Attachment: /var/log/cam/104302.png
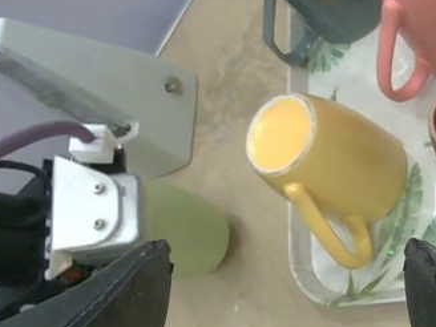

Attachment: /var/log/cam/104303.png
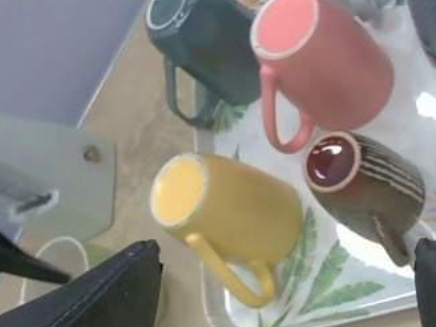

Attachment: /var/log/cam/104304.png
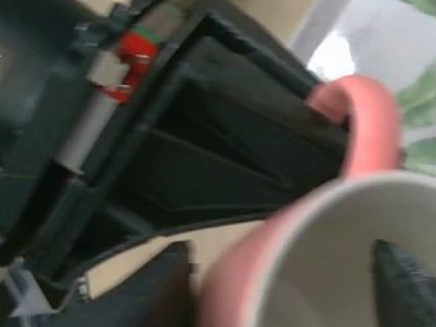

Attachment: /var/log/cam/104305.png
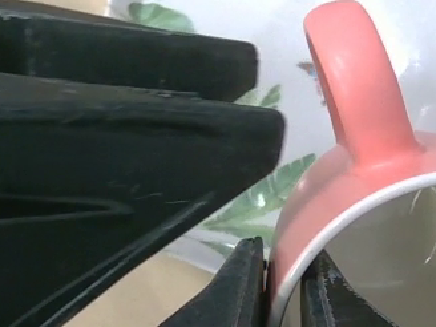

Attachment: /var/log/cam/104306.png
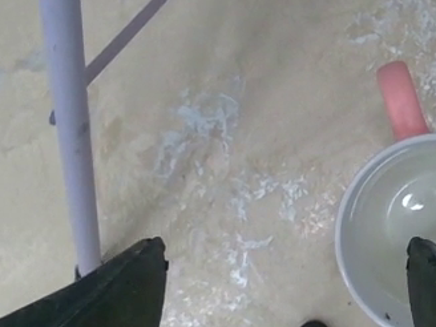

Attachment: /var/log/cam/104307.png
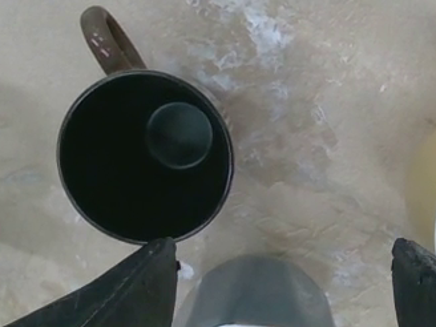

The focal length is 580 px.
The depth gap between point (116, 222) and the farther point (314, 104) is 0.062 m.
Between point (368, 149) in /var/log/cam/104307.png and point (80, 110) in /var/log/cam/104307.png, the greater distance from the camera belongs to point (368, 149) in /var/log/cam/104307.png.
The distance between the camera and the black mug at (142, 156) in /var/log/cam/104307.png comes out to 0.295 m.
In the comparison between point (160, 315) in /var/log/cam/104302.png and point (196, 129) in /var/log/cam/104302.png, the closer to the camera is point (160, 315) in /var/log/cam/104302.png.
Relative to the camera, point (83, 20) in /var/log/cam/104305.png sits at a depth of 0.158 m.
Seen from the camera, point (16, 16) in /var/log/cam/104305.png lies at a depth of 0.157 m.
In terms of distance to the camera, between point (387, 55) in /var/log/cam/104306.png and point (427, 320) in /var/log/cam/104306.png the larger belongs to point (387, 55) in /var/log/cam/104306.png.
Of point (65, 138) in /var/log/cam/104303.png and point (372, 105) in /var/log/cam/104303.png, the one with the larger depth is point (65, 138) in /var/log/cam/104303.png.
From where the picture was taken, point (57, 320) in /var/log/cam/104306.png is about 0.093 m away.
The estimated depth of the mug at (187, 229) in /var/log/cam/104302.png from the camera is 0.440 m.
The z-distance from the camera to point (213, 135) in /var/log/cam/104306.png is 0.349 m.
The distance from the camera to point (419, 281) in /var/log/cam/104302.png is 0.128 m.
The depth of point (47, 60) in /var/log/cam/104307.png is 0.309 m.
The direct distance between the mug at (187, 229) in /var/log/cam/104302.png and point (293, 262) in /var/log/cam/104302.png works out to 0.084 m.
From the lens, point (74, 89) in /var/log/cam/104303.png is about 0.771 m away.
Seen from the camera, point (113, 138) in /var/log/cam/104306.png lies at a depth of 0.371 m.
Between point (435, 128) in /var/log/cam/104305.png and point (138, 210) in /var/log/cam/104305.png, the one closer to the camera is point (138, 210) in /var/log/cam/104305.png.
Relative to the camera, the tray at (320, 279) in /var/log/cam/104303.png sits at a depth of 0.436 m.
